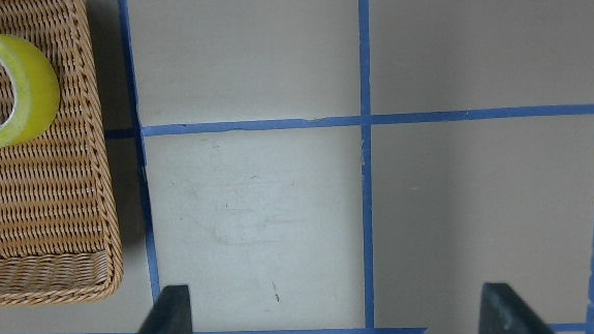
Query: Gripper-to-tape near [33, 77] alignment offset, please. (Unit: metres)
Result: left by 0.269 m and up by 0.071 m
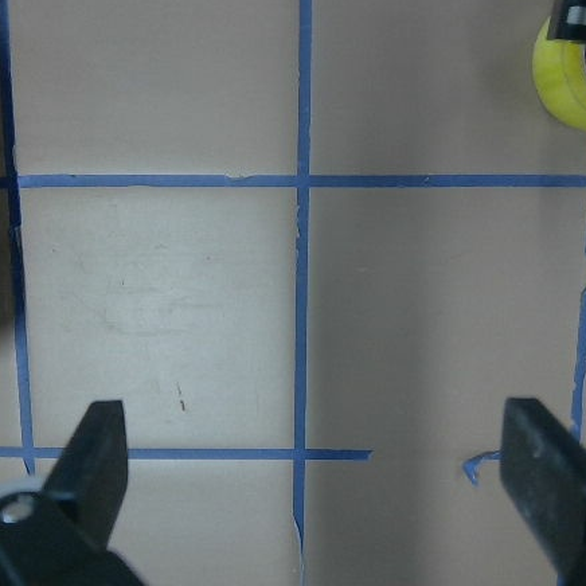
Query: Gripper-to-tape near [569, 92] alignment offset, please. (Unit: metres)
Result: right by 0.199 m and up by 0.097 m
